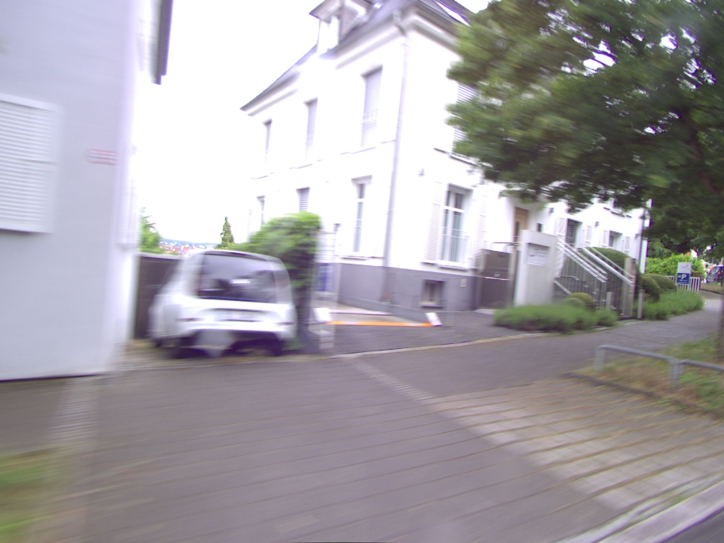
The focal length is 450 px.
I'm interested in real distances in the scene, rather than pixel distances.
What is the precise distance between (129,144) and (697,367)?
791cm

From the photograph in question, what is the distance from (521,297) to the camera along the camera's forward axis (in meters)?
12.3

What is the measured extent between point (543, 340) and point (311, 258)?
14.8 feet

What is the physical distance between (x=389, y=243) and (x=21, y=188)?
8314mm

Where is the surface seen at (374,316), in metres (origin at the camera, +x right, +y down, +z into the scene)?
(0.25, 0.85, 8.73)

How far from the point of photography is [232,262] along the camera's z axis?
585 cm

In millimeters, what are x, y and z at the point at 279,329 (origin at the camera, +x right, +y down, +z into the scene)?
(-1145, 773, 6112)

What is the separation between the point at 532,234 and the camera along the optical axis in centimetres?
1246

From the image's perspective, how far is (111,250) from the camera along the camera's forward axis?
476 cm

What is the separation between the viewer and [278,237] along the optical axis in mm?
7774

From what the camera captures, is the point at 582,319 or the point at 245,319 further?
the point at 582,319

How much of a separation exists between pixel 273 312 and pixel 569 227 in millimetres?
14895

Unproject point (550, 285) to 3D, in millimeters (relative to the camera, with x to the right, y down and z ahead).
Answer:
(5458, 390, 13135)

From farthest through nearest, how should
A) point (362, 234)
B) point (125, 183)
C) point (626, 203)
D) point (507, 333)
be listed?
point (362, 234) → point (626, 203) → point (507, 333) → point (125, 183)

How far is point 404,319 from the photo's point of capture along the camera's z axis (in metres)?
8.72

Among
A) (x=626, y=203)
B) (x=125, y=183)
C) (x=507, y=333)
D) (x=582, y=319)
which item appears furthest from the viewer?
(x=582, y=319)

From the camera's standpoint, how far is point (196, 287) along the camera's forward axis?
223 inches

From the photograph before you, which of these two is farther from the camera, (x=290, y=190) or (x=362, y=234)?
(x=290, y=190)

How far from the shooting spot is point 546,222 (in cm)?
1593

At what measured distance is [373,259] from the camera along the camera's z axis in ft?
39.5

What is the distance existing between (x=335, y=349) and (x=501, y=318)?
15.5 feet

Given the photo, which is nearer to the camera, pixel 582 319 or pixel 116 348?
pixel 116 348

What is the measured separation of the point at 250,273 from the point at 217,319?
0.75 m
